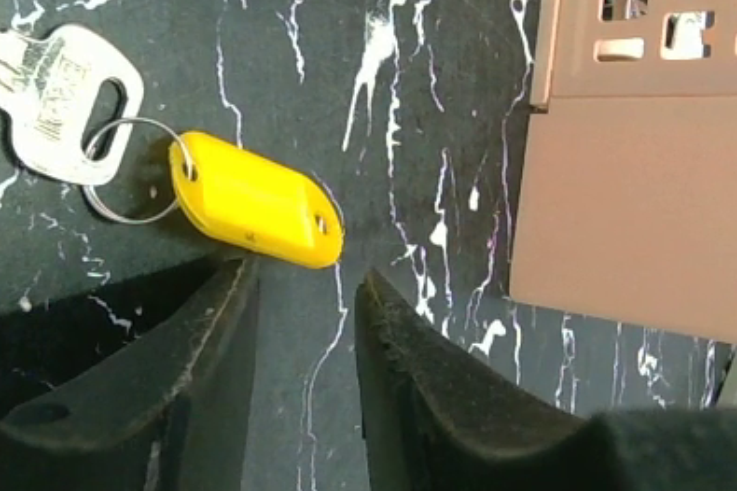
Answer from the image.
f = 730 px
Prompt: If the arm adds an item to the left end of the row formed by the plain silver key @ x=43, y=81 and the yellow-tagged key @ x=241, y=198, which one does it go next to, the yellow-tagged key @ x=241, y=198 or the plain silver key @ x=43, y=81?
Response: the plain silver key

Prompt: In a top-to-bottom list of what's in the photo, would the plain silver key @ x=43, y=81 be placed ahead of the yellow-tagged key @ x=241, y=198?
Response: yes

Prompt: If the photo is rotated 90 degrees clockwise, which ends up farther left: the plain silver key @ x=43, y=81 or the yellow-tagged key @ x=241, y=198?
Response: the yellow-tagged key

Prompt: If the next step is grabbing the plain silver key @ x=43, y=81, which way, right or left in the camera image, should the gripper head?
Response: left

